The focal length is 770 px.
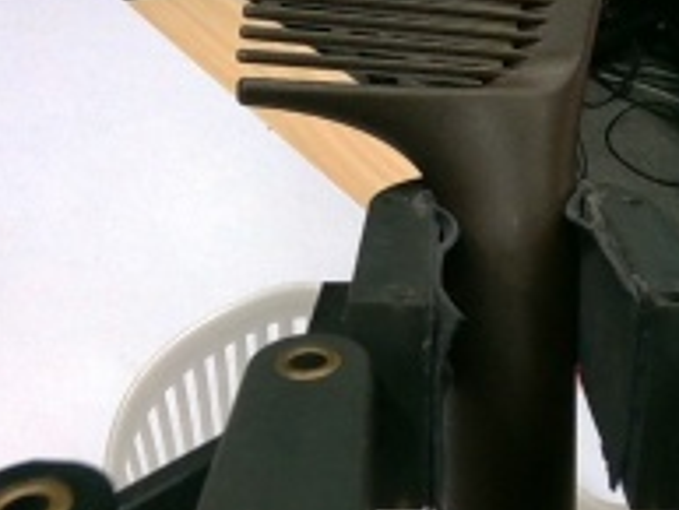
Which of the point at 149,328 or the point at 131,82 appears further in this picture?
the point at 131,82

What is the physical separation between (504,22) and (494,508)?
53 millimetres

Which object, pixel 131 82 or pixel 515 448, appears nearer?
pixel 515 448

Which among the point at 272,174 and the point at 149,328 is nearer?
the point at 149,328

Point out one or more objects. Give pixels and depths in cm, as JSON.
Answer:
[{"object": "basket", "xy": [181, 395], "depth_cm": 21.2}]

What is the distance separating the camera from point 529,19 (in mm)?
83

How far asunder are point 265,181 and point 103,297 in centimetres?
10.3

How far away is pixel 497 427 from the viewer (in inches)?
3.27

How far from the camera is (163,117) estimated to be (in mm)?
430

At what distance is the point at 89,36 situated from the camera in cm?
47.7

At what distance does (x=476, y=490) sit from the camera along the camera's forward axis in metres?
0.083

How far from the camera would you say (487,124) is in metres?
0.081

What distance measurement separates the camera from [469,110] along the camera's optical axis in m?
0.081

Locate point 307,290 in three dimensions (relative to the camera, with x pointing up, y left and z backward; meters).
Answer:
(-0.010, 0.008, -0.223)

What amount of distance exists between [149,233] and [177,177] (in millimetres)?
43

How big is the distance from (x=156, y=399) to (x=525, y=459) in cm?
14.0

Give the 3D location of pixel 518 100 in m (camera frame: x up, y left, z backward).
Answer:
(0.017, -0.020, -0.081)

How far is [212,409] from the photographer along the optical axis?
0.224 m
